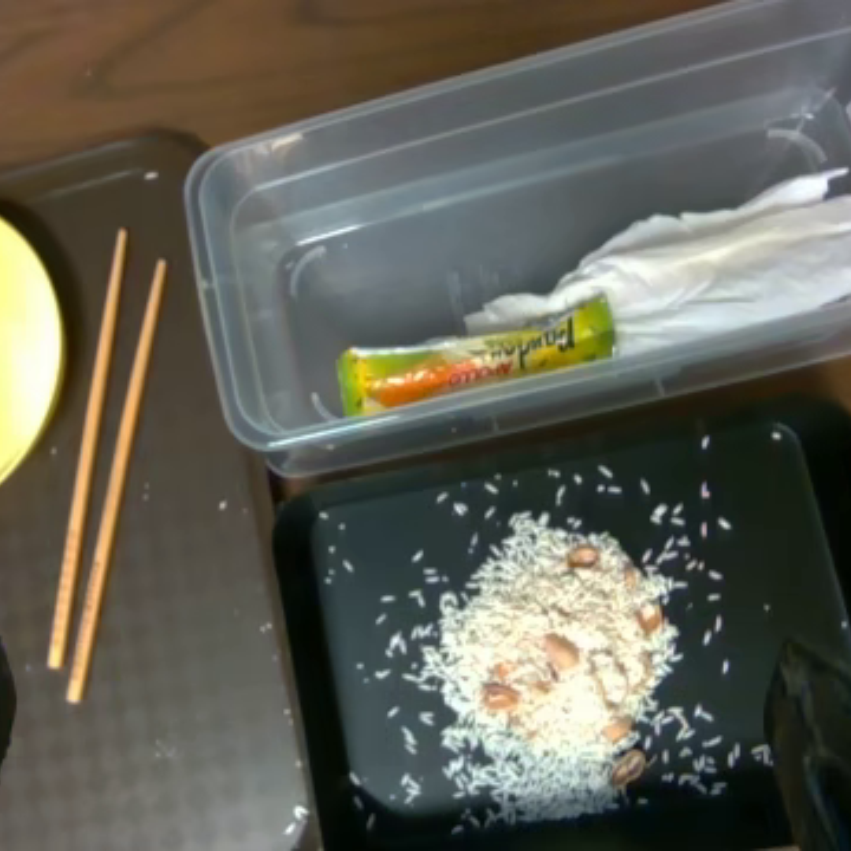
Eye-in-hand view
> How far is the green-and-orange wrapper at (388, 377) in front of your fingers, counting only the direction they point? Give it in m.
about 0.27 meters
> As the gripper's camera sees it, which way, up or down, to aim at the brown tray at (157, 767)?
down
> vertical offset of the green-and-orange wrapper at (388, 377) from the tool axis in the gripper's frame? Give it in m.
down 0.06 meters
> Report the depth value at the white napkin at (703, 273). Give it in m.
about 0.36 meters
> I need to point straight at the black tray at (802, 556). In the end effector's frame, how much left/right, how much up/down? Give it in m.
right 0.20 meters, then down 0.14 meters
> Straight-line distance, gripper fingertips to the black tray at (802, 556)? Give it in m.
about 0.33 meters
